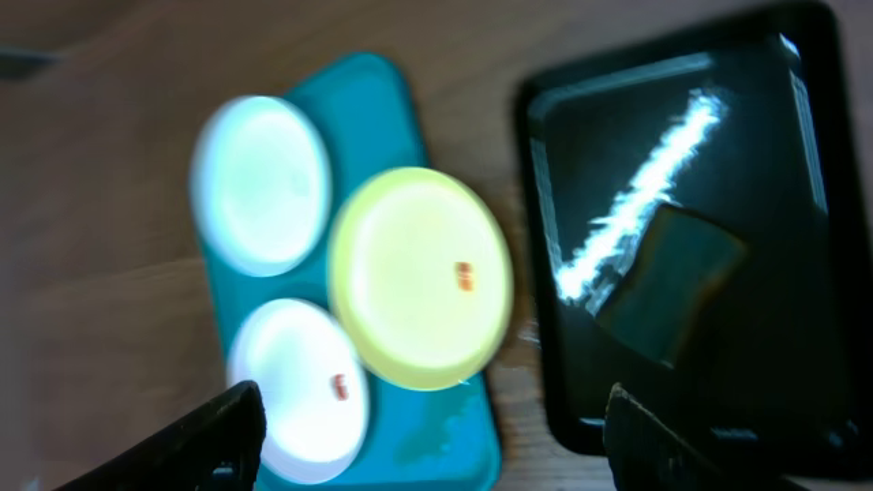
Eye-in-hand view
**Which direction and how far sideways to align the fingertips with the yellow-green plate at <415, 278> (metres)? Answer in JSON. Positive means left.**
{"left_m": 0.017}

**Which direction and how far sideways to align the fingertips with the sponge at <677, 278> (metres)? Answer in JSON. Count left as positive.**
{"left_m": -0.168}

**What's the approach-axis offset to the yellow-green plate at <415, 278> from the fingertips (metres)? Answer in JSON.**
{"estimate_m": 0.274}

